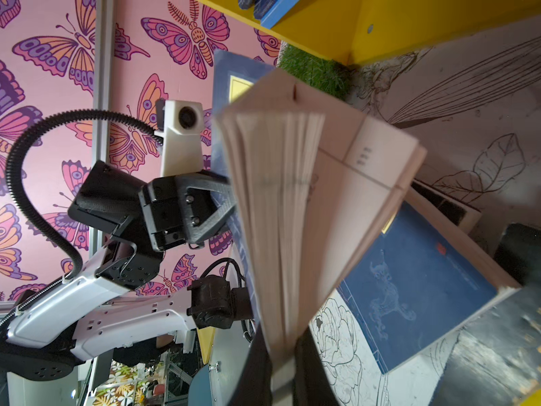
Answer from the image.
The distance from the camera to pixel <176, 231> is 23.5cm.
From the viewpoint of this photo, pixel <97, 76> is 52.7cm away.
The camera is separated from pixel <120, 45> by 54.0cm.
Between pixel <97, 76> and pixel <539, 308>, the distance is 74.6cm.
